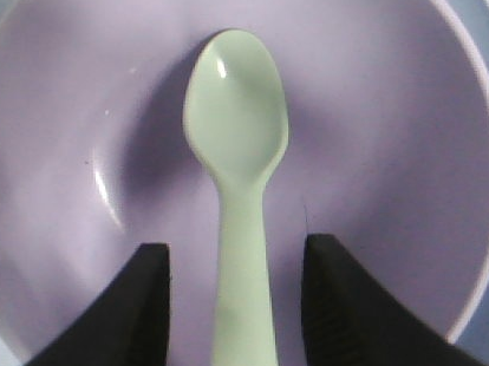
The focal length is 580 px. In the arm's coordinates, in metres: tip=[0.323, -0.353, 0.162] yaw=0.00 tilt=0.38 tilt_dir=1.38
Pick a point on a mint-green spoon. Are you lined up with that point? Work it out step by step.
Mint-green spoon: at (236, 125)
Where the gripper would land: (225, 246)
Error right in the picture ≈ 0.005 m
Error up in the picture ≈ 0.032 m
Picture right, in the arm's axes = (cos(yaw), sin(yaw)) = (cos(0.00), sin(0.00)) = (1.000, 0.000)
Picture up, in the arm's axes = (-sin(yaw), cos(yaw)) = (0.000, 1.000)
Move = error right · picture right + error up · picture up = 0.005 · (1.000, 0.000) + 0.032 · (0.000, 1.000) = (0.005, 0.032) m
Target = tip + move = (0.323, -0.353) + (0.005, 0.032) = (0.328, -0.321) m
Length of the move = √(0.005² + 0.032²) = 0.032 m
Lined up (within 0.02 m)? 0.032 ≥ 0.02, so no
